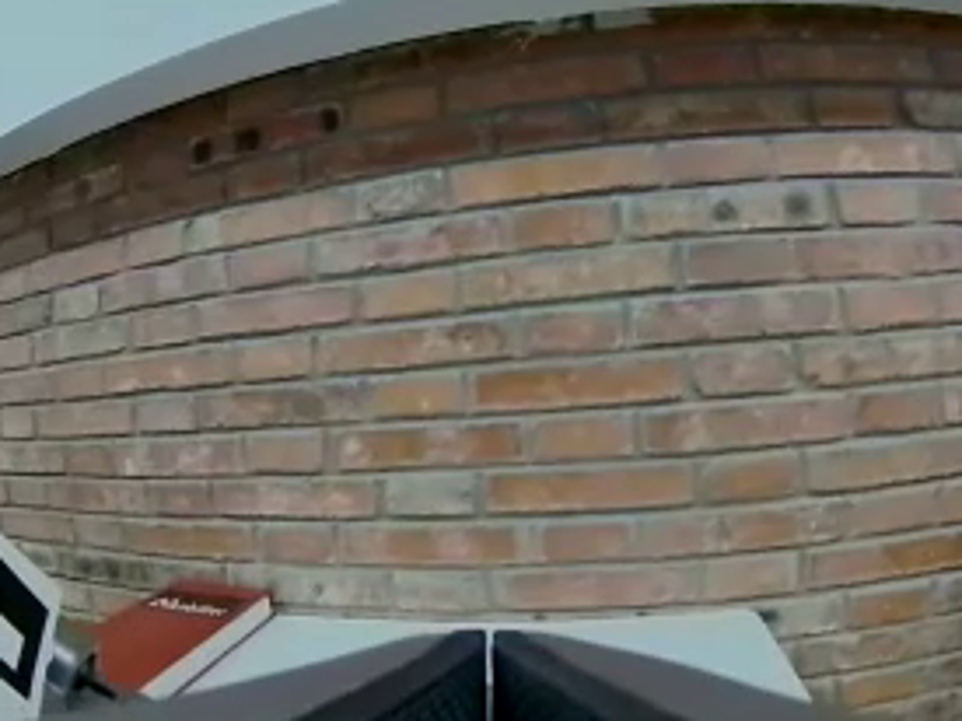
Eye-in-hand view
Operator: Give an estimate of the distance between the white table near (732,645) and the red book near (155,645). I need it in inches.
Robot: 23.2 in
